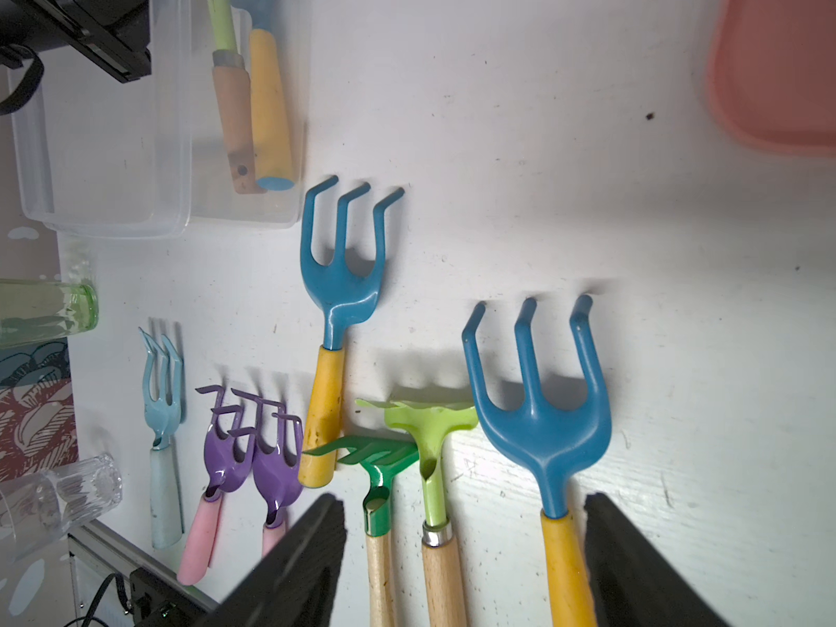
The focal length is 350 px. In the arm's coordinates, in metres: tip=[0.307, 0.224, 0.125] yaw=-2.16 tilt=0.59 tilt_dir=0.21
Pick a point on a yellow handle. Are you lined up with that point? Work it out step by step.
Yellow handle: pixel (570, 599)
Going straight down, the gripper lands at: (541, 403)
Error right in the picture ≈ 0.016 m
Error up in the picture ≈ -0.096 m
Picture right, in the arm's axes = (cos(yaw), sin(yaw)) = (cos(-2.16), sin(-2.16)) = (-0.556, -0.831)
Picture up, in the arm's axes = (-sin(yaw), cos(yaw)) = (0.831, -0.556)
Move = error right × picture right + error up × picture up = 0.016 × (-0.556, -0.831) + (-0.096) × (0.831, -0.556) = (-0.089, 0.040) m
New position = tip + move = (0.307, 0.224) + (-0.089, 0.040) = (0.218, 0.264) m
Length of the move = √((-0.089)² + 0.040²) = 0.098 m
Lined up (within 0.02 m)? 0.098 ≥ 0.02, so no
